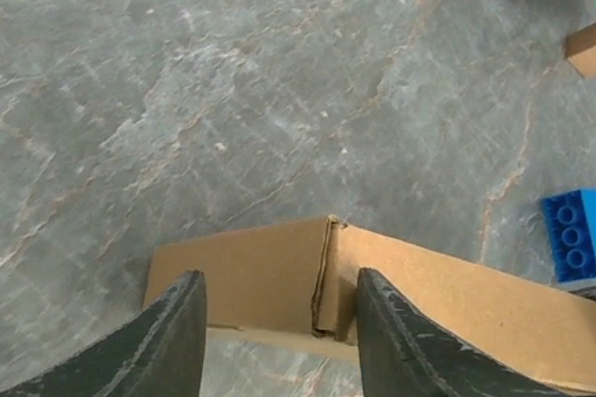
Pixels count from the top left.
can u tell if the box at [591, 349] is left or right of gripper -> right
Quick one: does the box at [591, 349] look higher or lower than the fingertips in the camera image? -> lower
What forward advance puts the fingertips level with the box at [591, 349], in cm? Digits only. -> 0.8
